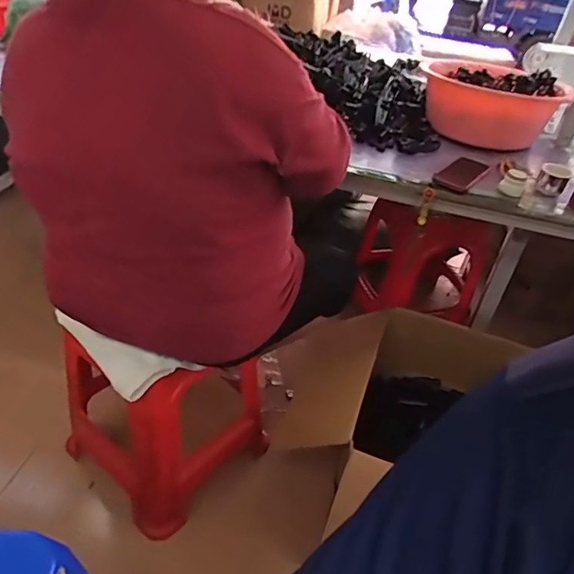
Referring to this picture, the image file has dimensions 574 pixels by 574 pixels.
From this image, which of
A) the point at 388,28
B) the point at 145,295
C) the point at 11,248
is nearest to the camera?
the point at 145,295

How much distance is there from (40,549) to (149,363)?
0.370 metres

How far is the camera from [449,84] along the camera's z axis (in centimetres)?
104.1

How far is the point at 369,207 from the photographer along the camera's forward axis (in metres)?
1.956

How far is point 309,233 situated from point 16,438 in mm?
1258

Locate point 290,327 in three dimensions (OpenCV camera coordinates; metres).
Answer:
(0.008, 0.091, 1.100)

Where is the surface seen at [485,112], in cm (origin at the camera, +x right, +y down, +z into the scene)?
(40.0, -34.9, 101.9)

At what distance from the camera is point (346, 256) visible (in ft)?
3.625

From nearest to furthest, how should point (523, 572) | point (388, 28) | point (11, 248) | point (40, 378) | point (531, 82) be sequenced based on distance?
point (523, 572) < point (531, 82) < point (40, 378) < point (11, 248) < point (388, 28)

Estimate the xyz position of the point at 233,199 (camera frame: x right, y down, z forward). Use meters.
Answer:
(-0.071, -0.116, 0.677)

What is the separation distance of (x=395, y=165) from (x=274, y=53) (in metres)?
0.495

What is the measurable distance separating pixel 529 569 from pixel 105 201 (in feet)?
2.075

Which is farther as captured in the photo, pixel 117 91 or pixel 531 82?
pixel 531 82

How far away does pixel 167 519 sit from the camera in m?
1.137

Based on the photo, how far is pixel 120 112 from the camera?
2.011ft

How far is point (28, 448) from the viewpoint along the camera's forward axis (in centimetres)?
172.4

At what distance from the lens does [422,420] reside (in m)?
1.320

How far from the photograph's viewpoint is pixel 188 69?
60.3cm

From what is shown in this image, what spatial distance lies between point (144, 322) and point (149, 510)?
21.01 inches

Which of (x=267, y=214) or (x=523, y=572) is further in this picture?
(x=267, y=214)

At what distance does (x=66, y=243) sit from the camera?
75.7 centimetres

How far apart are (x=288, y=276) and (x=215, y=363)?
0.691 ft

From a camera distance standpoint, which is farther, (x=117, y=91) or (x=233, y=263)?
(x=233, y=263)
